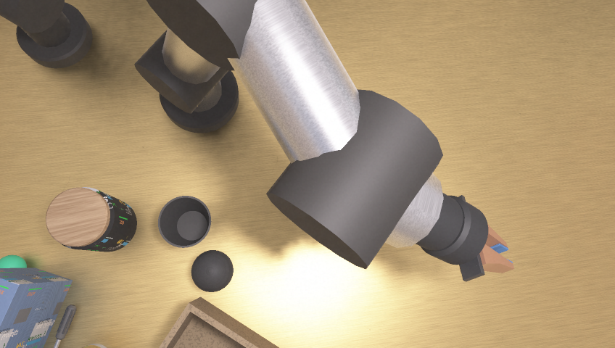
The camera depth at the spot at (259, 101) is 35.3 centimetres.
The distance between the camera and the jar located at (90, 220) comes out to 60.5 centimetres.
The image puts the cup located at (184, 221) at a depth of 75.1 centimetres.
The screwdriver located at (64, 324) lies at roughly 69.1 centimetres from the camera.
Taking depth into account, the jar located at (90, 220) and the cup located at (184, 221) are 17.2 centimetres apart.
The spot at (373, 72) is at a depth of 84.6 centimetres.
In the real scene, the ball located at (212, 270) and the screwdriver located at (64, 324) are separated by 25.0 centimetres, point to point.
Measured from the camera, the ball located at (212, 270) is 67.8 centimetres away.
